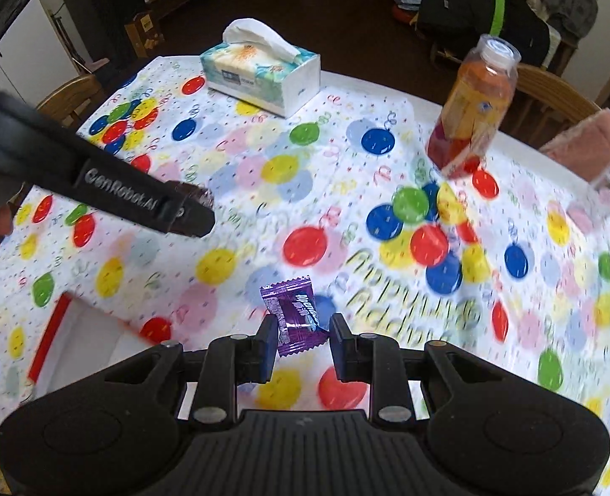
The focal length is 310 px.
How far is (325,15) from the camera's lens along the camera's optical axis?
6.022ft

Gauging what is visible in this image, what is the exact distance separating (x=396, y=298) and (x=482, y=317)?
0.305ft

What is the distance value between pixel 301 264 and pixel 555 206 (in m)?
0.372

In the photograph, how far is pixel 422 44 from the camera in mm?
1647

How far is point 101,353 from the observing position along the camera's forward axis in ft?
0.883

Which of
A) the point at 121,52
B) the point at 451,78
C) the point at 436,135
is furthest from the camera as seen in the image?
the point at 121,52

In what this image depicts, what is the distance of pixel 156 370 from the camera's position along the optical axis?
71mm

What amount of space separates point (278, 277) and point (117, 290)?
191 mm

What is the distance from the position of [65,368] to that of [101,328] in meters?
0.059

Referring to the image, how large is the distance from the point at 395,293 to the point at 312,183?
0.157m

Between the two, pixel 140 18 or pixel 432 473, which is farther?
pixel 140 18

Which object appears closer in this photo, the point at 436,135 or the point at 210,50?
the point at 436,135

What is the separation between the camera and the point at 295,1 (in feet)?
6.540

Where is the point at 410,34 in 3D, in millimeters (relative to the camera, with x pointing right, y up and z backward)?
(723, 1455, -1704)

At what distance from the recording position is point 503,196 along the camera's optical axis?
13.79 inches

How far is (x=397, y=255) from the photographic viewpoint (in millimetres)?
325

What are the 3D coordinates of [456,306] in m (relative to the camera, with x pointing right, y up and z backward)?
(0.157, -0.061, -0.299)

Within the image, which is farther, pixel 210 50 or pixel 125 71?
pixel 125 71

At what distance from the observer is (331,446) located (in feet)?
0.158

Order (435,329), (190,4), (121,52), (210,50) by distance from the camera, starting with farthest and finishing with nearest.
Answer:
(190,4) → (121,52) → (210,50) → (435,329)

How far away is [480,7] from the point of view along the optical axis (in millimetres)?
1026

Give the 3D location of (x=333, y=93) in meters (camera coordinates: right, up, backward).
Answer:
(0.042, 0.229, -0.428)

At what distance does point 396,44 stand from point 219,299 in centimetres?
200.3
